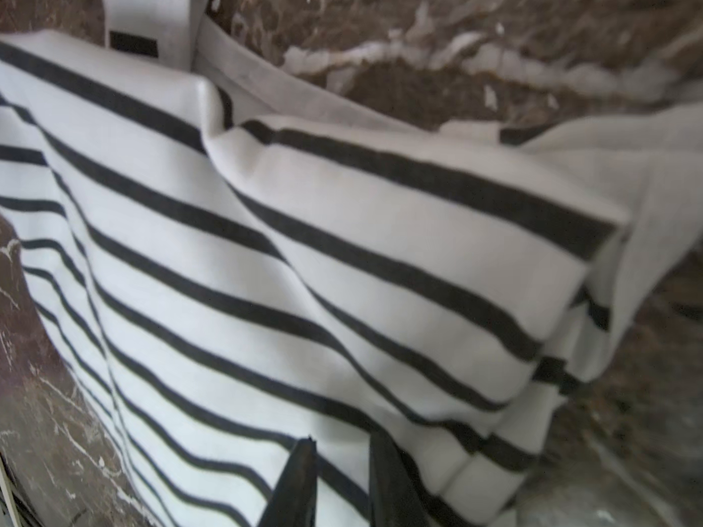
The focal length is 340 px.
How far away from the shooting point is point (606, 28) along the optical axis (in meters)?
0.066

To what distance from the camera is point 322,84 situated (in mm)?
98

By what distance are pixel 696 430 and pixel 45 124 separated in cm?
17.5

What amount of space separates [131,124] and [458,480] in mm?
114

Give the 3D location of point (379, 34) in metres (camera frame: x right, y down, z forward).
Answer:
(0.007, -0.055, 0.087)

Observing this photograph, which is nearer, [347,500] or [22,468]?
[347,500]

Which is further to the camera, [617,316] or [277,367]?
[277,367]

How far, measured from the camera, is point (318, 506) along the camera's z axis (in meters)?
0.098

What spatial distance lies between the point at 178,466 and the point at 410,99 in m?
0.138

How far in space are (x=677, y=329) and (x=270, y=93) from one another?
0.117 m

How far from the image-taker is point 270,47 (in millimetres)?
104

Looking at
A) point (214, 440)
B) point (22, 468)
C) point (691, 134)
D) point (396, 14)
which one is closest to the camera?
point (691, 134)

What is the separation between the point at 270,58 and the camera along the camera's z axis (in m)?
0.105

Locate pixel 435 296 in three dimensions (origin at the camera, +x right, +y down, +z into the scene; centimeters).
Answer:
(1.7, 0.6, 6.8)

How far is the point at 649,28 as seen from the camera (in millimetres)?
63

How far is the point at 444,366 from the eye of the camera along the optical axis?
0.072 m

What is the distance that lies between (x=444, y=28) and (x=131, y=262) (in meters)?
0.101

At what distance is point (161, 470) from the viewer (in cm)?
12.8

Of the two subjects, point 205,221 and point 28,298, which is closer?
point 205,221

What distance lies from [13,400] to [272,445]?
0.444 m

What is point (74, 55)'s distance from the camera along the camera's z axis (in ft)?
0.291

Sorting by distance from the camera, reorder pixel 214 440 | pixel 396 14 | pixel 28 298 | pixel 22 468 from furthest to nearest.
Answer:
pixel 22 468 > pixel 28 298 > pixel 214 440 > pixel 396 14

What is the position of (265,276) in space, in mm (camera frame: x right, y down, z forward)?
(-23, 3, 90)
